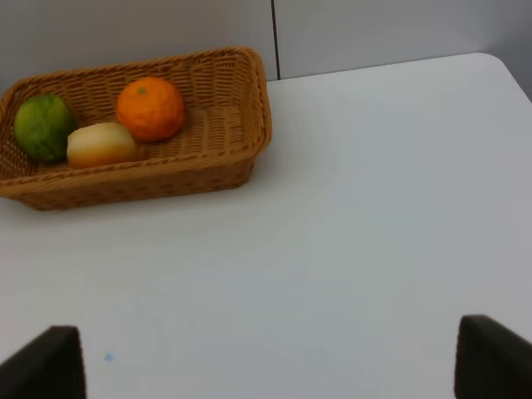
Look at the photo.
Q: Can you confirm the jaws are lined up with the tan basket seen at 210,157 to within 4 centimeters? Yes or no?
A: no
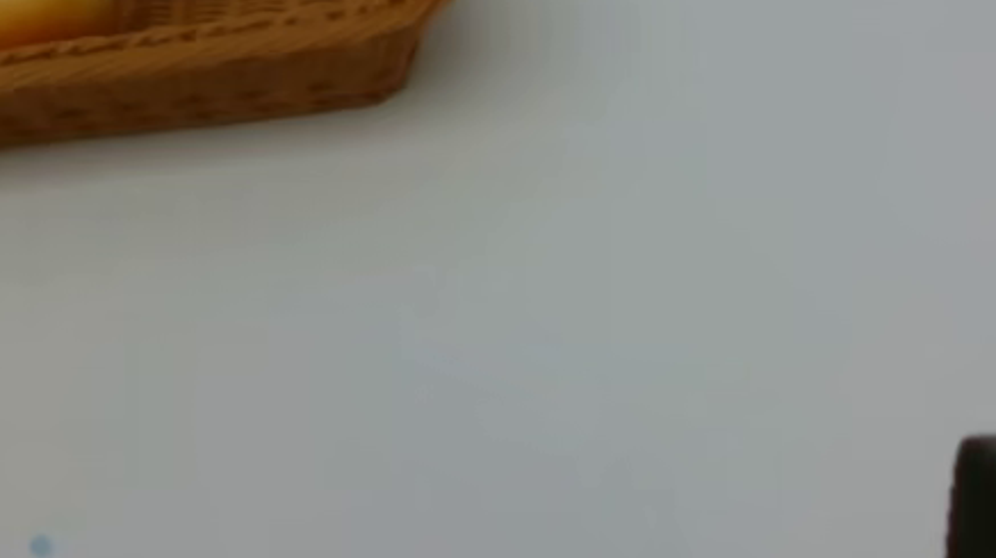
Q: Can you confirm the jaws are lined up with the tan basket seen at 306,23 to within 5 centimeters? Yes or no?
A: no
